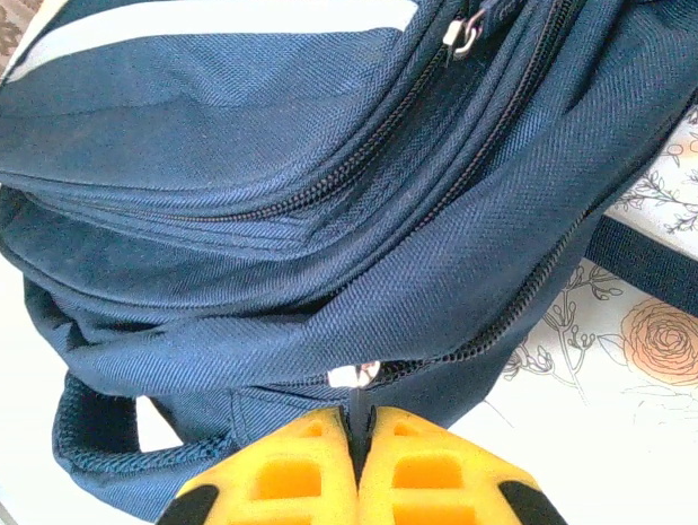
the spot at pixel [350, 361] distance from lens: 99 mm
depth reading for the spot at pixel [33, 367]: 367 mm
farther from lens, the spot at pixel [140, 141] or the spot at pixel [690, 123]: the spot at pixel [690, 123]
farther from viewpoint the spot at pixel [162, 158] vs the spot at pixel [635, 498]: the spot at pixel [635, 498]
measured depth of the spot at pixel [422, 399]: 126 mm
